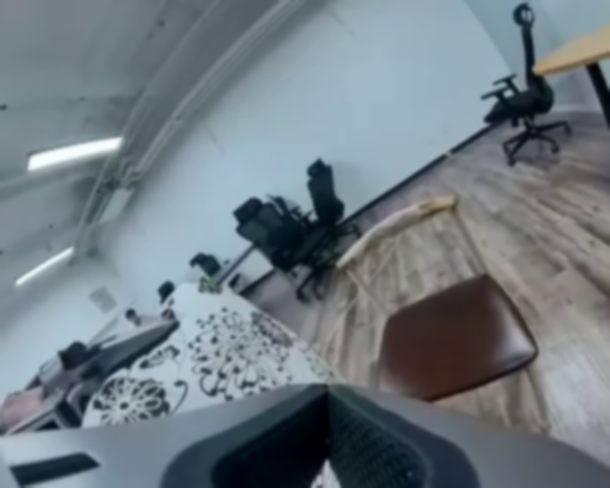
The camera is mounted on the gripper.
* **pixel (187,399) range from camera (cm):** 20.2
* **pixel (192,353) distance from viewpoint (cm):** 24.0
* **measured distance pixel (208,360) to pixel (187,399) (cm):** 4.5
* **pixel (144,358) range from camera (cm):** 21.9
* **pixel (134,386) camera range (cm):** 19.3
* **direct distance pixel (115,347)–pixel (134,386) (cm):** 5.1
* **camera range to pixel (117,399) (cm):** 17.8
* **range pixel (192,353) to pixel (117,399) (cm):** 8.3
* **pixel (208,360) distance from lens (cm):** 23.9
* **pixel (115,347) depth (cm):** 22.0
